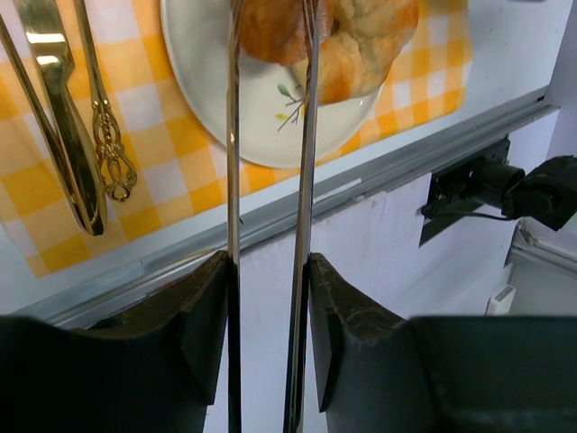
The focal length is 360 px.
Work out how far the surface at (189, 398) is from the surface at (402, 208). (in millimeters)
416 millimeters
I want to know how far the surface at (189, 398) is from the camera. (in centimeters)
8.6 centimeters
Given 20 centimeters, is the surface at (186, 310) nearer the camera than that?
yes
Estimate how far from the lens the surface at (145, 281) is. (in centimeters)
28.0 centimeters
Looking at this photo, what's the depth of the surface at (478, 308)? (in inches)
32.3 inches
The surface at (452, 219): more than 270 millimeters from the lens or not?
yes
